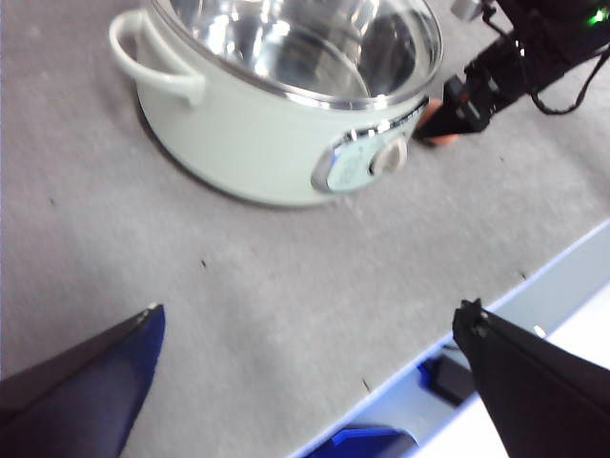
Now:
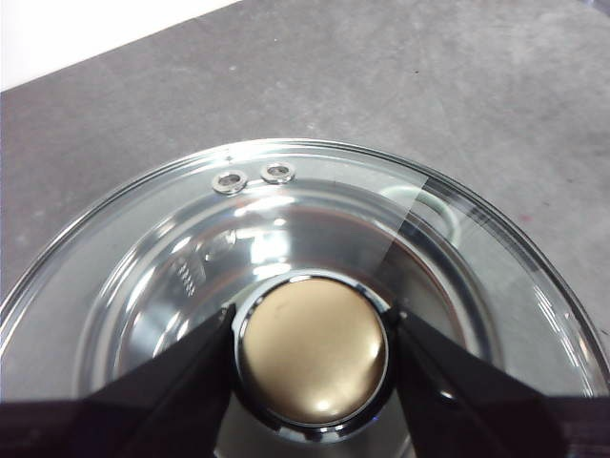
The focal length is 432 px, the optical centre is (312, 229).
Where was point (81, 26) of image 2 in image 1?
out of view
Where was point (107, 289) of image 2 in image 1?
out of view
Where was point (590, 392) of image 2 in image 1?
out of view
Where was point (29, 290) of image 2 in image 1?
out of view
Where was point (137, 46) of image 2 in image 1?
out of view
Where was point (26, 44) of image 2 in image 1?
out of view
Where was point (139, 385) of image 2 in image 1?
on the gripper
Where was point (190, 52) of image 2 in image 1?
out of view
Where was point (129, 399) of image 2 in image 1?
on the gripper
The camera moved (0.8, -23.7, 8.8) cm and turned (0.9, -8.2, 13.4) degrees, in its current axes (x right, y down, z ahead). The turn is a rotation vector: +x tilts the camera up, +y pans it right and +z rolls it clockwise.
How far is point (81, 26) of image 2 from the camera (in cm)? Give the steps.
Same point in image 1: out of view, so can't triangulate
Depth by eye ≈ 53.8 cm
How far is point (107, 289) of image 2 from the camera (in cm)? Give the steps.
Same point in image 1: out of view, so can't triangulate
Depth by eye ≈ 15.9 cm
